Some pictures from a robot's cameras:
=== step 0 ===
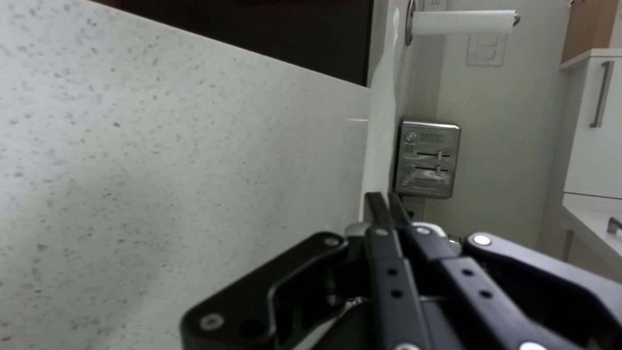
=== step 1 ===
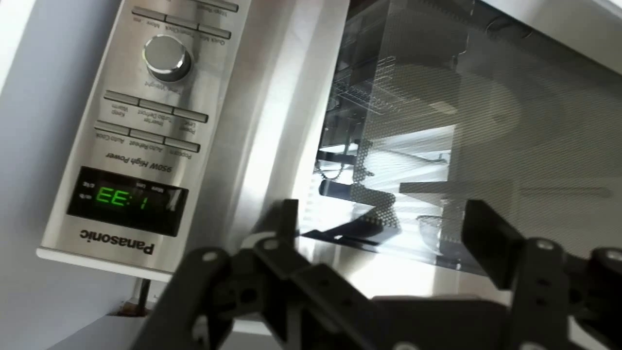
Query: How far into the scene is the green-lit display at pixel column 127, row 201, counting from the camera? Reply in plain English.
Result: The camera's distance to the green-lit display at pixel column 127, row 201 comes out to 0.23 metres.
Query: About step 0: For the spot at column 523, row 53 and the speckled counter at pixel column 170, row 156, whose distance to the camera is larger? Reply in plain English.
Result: Of the spot at column 523, row 53 and the speckled counter at pixel column 170, row 156, the one with the larger depth is the spot at column 523, row 53.
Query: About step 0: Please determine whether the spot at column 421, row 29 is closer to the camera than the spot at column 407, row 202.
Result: yes
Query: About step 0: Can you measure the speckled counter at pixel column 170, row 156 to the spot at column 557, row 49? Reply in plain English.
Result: Measured in 3D, the distance from the speckled counter at pixel column 170, row 156 to the spot at column 557, row 49 is 1.40 metres.
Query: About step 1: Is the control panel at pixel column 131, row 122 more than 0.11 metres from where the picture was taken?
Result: yes
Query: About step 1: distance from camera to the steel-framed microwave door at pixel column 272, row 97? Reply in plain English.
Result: Seen from the camera, the steel-framed microwave door at pixel column 272, row 97 lies at a depth of 0.25 metres.
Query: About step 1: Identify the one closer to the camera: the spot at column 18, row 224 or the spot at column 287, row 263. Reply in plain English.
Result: From the camera's viewpoint, the closer of the spot at column 18, row 224 and the spot at column 287, row 263 is the spot at column 287, row 263.
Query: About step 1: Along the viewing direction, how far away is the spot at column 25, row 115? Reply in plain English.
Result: From the look of it, the spot at column 25, row 115 is 0.23 metres from the camera.
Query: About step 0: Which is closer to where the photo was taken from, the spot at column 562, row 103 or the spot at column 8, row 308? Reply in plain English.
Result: Between the spot at column 562, row 103 and the spot at column 8, row 308, the one that comes first in depth is the spot at column 8, row 308.
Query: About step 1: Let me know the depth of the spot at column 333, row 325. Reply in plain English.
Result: The spot at column 333, row 325 appears at a camera distance of 0.08 metres.
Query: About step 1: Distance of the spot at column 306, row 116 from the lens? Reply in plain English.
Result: From the lens, the spot at column 306, row 116 is about 0.25 metres away.
